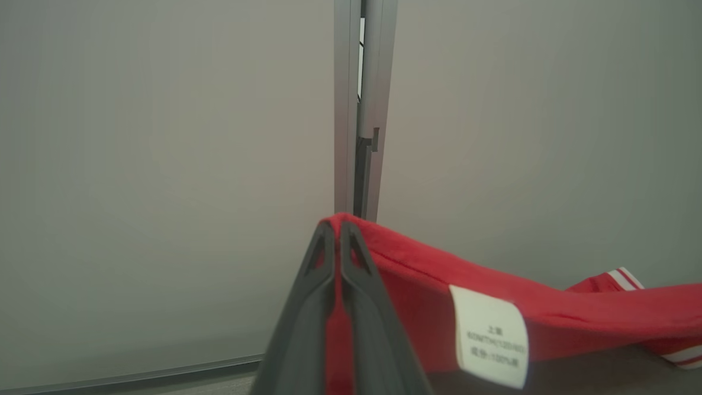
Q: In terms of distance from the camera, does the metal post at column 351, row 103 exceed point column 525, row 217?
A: no
